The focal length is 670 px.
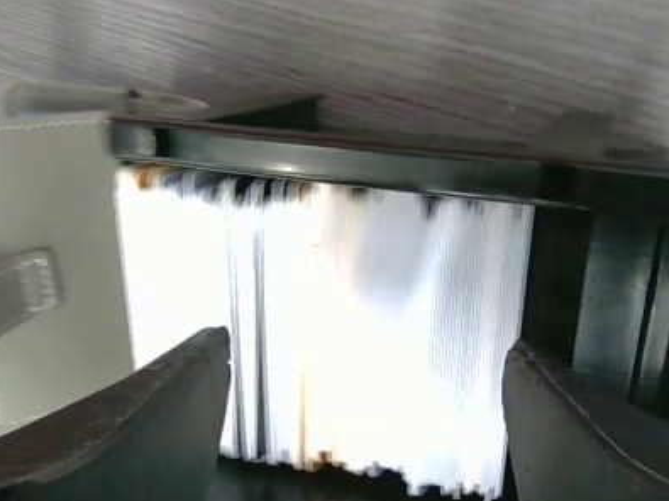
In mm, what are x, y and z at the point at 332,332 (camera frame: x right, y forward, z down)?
(0, 171, 21)

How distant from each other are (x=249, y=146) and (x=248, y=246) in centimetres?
3.6

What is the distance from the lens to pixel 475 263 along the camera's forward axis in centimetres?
14.8

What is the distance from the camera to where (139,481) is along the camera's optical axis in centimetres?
9.5

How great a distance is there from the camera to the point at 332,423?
18.1 centimetres

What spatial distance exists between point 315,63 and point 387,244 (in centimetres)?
8.9

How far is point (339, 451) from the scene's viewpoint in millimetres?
184

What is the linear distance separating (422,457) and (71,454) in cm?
11.3

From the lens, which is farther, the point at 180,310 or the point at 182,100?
the point at 182,100

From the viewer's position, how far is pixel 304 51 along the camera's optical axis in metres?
0.219

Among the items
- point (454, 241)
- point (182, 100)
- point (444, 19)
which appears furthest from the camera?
point (182, 100)

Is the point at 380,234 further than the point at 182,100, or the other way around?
the point at 182,100

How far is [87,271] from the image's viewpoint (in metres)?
0.198

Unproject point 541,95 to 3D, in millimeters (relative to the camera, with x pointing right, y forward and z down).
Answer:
(61, 192, -45)

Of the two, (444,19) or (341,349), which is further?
(444,19)

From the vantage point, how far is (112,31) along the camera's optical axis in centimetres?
24.8

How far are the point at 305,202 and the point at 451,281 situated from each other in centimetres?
3.9

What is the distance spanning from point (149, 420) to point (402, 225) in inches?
2.93

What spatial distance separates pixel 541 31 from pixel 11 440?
0.167 meters

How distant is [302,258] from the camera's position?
0.545ft

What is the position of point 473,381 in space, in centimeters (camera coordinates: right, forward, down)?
(3.4, 16.1, 3.2)

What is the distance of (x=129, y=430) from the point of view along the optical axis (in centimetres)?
9.2

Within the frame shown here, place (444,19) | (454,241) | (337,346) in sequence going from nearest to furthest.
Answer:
(454,241), (337,346), (444,19)
